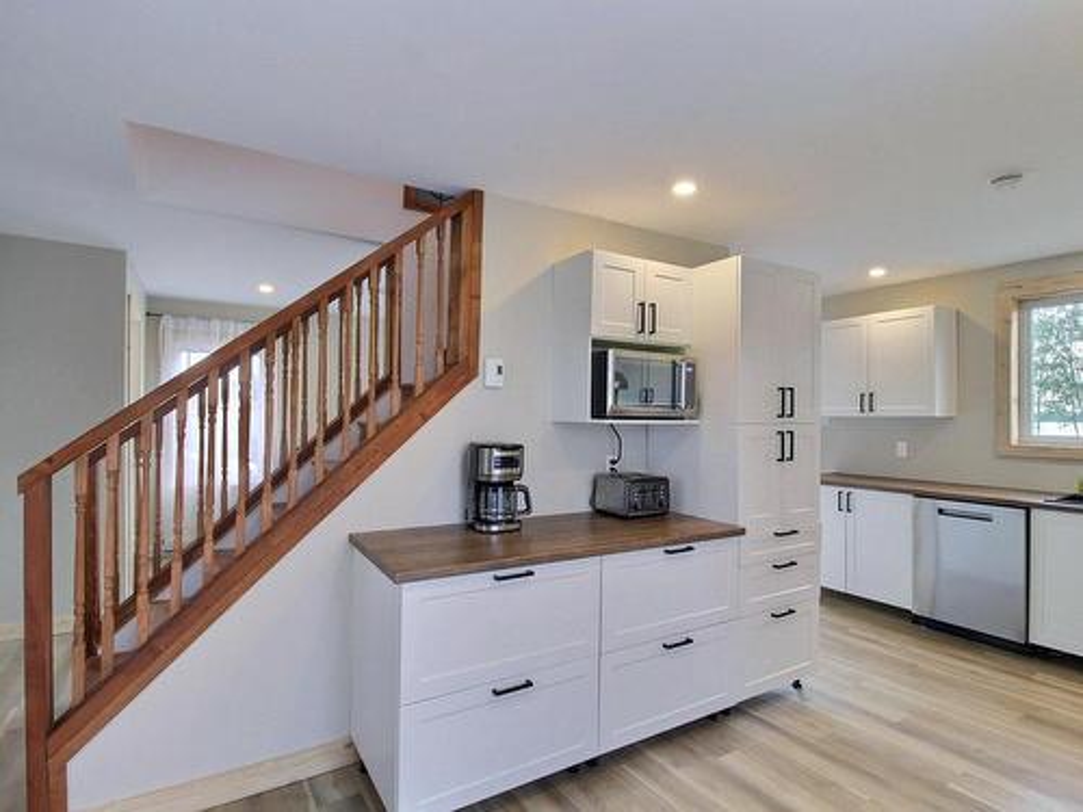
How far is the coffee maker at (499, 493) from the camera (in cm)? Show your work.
Endpoints: (499, 442), (499, 533)
Real size ≈ 39.0 cm
Size in the image = 533 − 442 = 91 px
Focal length ≈ 590 px
Distance from the camera = focal length × real size / size in the image = 590 × 39.0 / 91 = 252.9 cm
